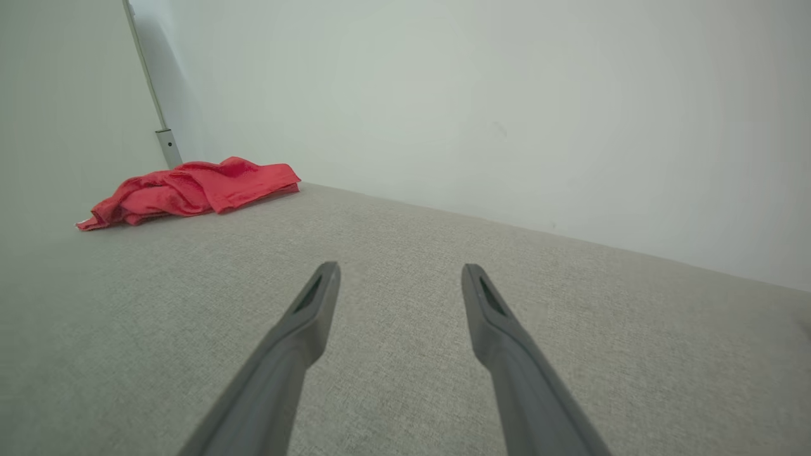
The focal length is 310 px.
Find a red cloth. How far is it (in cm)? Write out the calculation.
Position in the image: (190, 190)
Edge pixels: (183, 164), (190, 215)
Span in pixels = √((190 − 183)² + (215 − 164)²) = 51 px
True span ≈ 6.8 cm
Distance from the camera = focal length × true span / span in pixels = 310 × 6.8 / 51 = 41.3 cm
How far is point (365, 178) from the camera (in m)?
0.789
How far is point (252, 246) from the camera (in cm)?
32.6
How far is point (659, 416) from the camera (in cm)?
16.6
